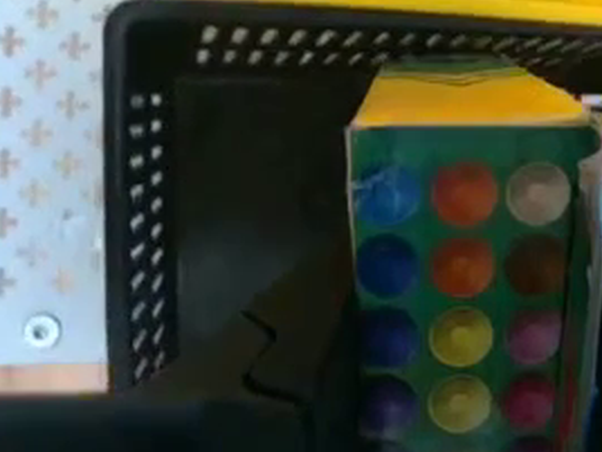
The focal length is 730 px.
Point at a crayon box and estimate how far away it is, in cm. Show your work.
Location: (468, 304)
Endpoints: (358, 295), (596, 295)
Size in the image = 596 - 358 = 238 px
Real size: about 2.6 cm
Depth = focal length * real size / size in the image = 730 * 2.6 / 238 = 8.0 cm
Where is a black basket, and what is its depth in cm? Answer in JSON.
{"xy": [223, 145], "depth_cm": 20.9}
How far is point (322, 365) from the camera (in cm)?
6.5
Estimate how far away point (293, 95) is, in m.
0.215
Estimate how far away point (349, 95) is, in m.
0.221
